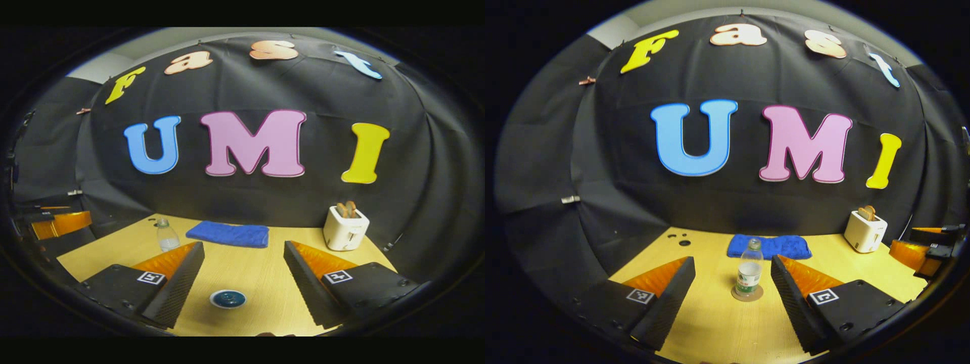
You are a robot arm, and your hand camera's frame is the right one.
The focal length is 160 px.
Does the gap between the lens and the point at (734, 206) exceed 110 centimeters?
no

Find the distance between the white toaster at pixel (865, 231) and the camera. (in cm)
45.7 centimeters

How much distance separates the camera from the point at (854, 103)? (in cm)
42.5 centimeters

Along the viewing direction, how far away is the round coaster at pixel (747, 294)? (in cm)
34.7 centimeters

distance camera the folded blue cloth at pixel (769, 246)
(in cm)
59.3 centimeters

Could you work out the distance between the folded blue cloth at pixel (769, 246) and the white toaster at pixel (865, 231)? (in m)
0.430 meters

